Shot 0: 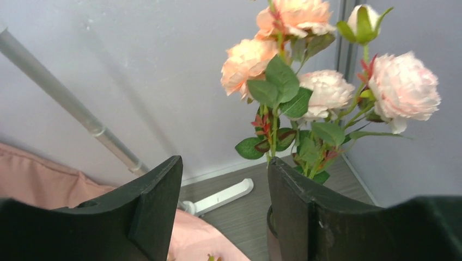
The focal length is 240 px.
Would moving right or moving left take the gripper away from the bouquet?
Left
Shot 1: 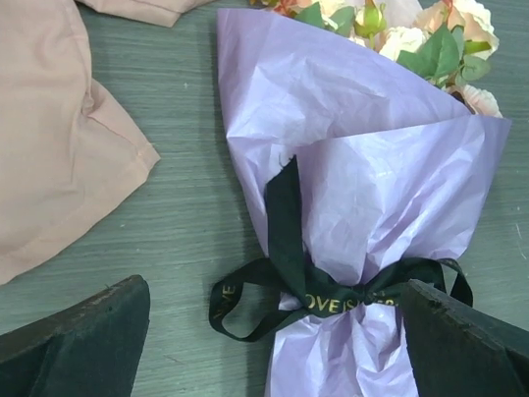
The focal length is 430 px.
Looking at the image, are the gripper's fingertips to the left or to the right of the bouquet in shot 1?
Left
